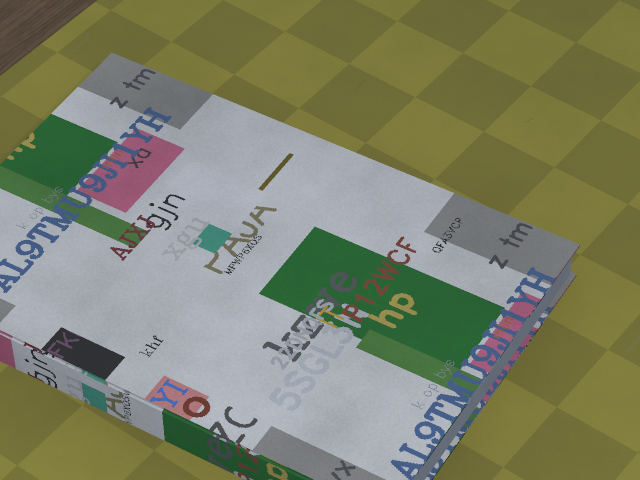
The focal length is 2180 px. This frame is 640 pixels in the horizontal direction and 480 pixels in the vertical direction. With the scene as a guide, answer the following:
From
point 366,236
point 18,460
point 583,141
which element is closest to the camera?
point 18,460

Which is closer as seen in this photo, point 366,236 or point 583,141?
point 366,236

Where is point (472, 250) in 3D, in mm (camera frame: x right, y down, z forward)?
(55, 4, 790)

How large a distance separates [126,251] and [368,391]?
10.9cm

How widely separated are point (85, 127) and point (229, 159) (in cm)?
5.9

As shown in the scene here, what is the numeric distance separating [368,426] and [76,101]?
0.196 m

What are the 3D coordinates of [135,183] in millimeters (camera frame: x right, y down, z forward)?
(-69, -21, 816)

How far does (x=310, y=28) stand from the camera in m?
0.902

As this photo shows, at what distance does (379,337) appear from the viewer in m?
0.762

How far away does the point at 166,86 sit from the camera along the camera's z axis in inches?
33.57

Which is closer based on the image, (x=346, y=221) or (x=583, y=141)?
(x=346, y=221)

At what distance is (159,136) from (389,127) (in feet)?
0.305

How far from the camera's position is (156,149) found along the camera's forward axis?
0.828m

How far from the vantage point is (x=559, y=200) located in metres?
0.831

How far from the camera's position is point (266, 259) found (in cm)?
78.8

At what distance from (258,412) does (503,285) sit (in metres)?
0.104

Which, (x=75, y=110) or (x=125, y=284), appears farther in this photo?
(x=75, y=110)

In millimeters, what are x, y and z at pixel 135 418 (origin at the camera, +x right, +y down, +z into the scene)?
(-64, 62, 753)

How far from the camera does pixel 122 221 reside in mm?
802

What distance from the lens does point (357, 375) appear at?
2.461ft

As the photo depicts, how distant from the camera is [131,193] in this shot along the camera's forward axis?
31.97 inches

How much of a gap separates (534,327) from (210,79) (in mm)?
182

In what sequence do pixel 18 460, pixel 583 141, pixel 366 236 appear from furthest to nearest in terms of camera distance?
pixel 583 141, pixel 366 236, pixel 18 460
